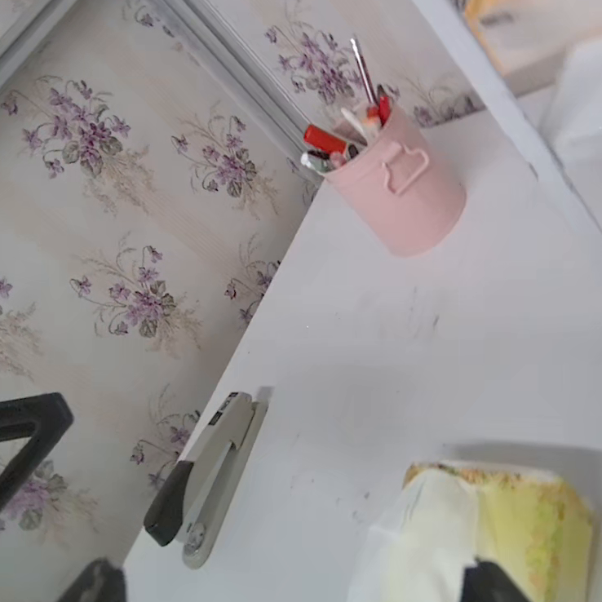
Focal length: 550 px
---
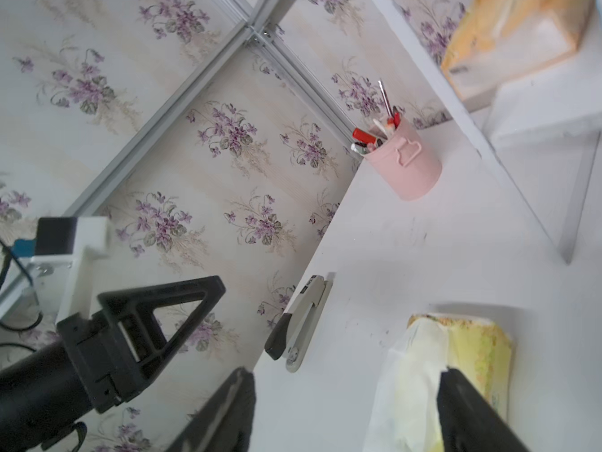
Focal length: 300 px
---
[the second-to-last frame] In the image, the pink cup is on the right.
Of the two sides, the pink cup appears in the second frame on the right.
